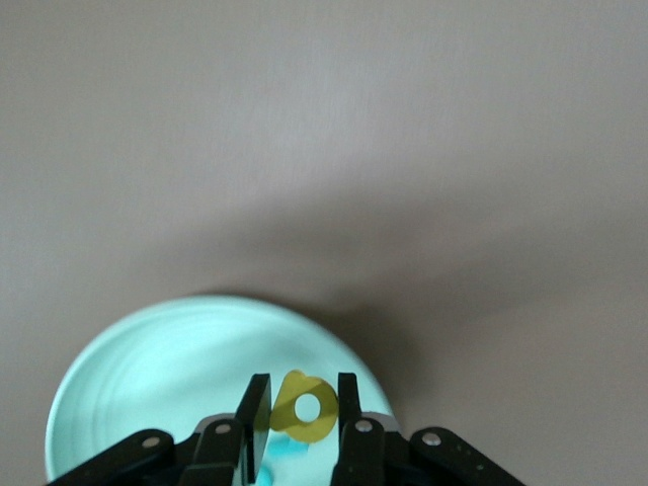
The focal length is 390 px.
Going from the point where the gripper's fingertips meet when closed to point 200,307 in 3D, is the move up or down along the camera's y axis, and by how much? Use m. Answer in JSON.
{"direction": "up", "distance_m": 0.031}

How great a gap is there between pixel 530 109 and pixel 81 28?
241mm

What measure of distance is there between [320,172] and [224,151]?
2.13 inches

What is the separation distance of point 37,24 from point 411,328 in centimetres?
26.2

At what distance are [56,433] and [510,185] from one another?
11.37 inches

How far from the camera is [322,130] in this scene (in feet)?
0.696

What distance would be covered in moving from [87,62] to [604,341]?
33.3 cm

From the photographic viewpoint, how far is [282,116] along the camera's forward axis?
0.211 m

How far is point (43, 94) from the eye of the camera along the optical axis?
21.1 centimetres

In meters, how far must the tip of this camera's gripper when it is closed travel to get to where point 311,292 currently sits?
0.074

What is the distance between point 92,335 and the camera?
0.236 m

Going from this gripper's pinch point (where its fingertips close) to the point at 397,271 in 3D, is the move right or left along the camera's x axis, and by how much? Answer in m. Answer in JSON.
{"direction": "right", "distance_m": 0.051}

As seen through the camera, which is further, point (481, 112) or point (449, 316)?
point (449, 316)

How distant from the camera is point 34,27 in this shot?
0.673ft

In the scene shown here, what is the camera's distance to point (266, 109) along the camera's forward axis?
211 mm

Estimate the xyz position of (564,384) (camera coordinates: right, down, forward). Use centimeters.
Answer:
(14.4, 8.3, 23.7)

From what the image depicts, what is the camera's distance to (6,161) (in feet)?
0.715

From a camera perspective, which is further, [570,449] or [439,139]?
[570,449]

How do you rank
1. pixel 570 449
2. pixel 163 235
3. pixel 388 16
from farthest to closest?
1. pixel 570 449
2. pixel 163 235
3. pixel 388 16

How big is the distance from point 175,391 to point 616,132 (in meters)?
0.289

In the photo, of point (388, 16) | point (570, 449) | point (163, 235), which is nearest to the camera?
point (388, 16)

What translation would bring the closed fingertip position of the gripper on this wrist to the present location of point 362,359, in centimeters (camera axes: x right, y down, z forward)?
(3.2, 0.5, 7.1)

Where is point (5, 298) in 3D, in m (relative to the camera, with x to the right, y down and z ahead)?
(-0.192, 0.030, 0.232)

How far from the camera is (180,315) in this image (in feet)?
0.694

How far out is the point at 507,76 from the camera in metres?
0.205

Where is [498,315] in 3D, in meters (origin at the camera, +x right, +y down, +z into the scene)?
(0.101, 0.040, 0.229)
